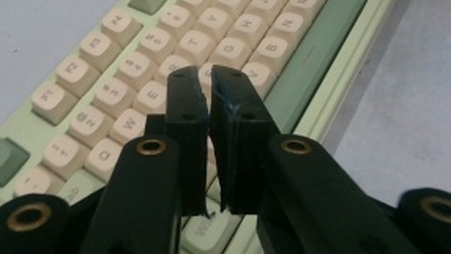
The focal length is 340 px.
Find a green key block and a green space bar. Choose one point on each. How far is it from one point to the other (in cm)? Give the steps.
Green key block: pixel (0, 156), depth ≈ 15.9 cm
Green space bar: pixel (295, 85), depth ≈ 16.1 cm
Difference in the image plane ≈ 14.2 cm
Depth difference = 16.1 − 15.9 = 0.2 cm
Distance = √(difference in the image plane² + depth difference²) = √(14.2² + 0.2²) = 14.2 cm
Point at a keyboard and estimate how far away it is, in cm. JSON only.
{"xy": [264, 2], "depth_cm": 19.0}
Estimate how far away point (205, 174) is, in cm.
8.7
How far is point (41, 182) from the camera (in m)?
0.152
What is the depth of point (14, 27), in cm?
26.9
